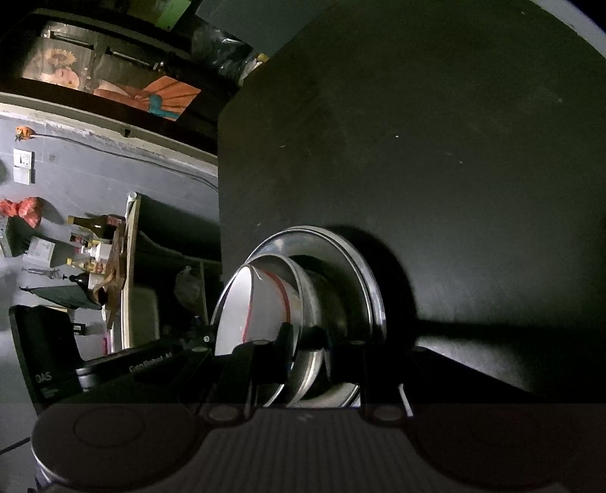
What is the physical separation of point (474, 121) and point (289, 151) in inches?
7.64

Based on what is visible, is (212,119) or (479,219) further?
(212,119)

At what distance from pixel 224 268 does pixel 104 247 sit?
1.014 meters

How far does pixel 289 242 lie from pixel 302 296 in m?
0.066

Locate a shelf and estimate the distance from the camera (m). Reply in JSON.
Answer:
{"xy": [130, 265], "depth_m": 0.802}

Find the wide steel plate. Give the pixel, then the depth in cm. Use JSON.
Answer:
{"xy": [363, 273], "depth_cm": 16.7}

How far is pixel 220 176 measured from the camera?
40.2cm

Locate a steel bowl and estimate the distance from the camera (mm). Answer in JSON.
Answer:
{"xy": [303, 299], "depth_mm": 151}

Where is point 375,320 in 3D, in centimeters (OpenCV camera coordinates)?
(4.1, 3.5, 15.8)

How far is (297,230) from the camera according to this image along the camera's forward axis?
0.203 m

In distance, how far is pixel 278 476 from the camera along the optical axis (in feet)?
0.122

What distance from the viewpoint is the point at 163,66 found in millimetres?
1079

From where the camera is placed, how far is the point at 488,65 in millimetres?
144

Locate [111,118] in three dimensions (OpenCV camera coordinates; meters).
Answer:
(-0.599, -0.444, 0.640)

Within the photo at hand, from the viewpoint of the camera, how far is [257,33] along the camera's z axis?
31.02 inches

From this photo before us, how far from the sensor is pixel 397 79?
0.674 feet

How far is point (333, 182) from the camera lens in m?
0.240

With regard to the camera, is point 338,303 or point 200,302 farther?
point 200,302

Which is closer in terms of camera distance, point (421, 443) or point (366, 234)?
point (421, 443)

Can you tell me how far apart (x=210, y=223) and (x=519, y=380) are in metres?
1.215
